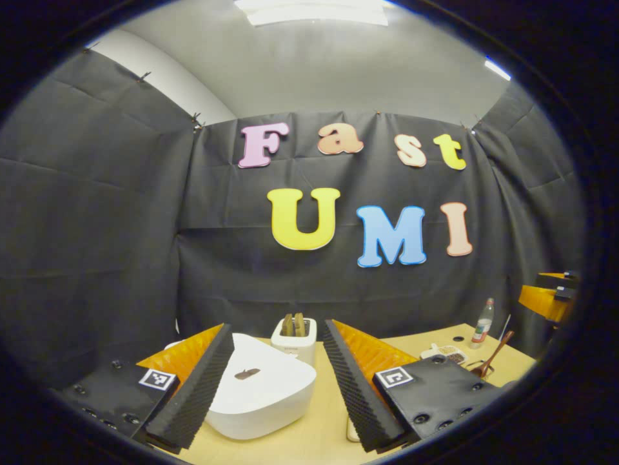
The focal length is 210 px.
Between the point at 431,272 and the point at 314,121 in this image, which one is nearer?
the point at 431,272

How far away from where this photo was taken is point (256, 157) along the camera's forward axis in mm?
1063

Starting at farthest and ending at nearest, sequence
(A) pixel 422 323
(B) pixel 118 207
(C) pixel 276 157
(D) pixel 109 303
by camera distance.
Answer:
(C) pixel 276 157 → (A) pixel 422 323 → (B) pixel 118 207 → (D) pixel 109 303

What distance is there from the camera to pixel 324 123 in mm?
1073

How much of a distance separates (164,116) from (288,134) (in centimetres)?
79.0

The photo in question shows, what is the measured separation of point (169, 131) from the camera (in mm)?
891

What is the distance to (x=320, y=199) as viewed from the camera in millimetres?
970

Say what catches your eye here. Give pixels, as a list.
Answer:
- shut rice cooker (261, 394)

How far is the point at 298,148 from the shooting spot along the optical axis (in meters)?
1.05

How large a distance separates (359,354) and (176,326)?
4.163ft

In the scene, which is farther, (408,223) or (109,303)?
(408,223)

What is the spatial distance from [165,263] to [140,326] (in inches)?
16.59

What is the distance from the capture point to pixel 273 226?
960mm

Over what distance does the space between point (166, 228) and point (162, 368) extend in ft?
3.65

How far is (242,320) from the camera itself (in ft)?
2.94

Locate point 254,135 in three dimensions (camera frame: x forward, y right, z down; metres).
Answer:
(1.102, -0.314, -0.682)

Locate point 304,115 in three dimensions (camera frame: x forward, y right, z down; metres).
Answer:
(1.106, 0.003, -0.835)

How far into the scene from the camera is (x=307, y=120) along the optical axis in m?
1.09
